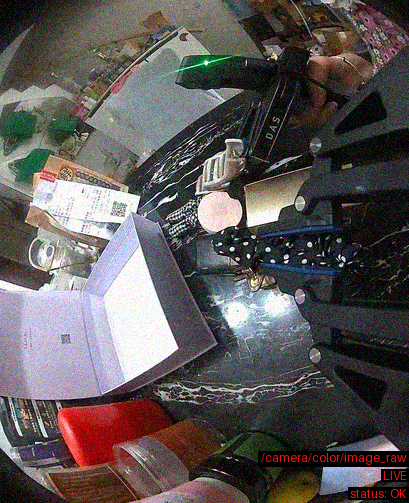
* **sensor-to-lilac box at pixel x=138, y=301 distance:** 0.296 m.
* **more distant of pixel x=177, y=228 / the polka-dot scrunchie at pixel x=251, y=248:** Pixel x=177, y=228.
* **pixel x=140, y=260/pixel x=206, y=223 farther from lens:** Pixel x=140, y=260.
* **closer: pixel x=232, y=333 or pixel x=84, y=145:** Pixel x=232, y=333.
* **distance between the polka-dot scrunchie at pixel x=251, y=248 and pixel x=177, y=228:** 0.168 m.
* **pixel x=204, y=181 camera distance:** 0.206 m.
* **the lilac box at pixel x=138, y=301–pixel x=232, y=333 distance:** 0.176 m.
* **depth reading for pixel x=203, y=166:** 0.303 m.
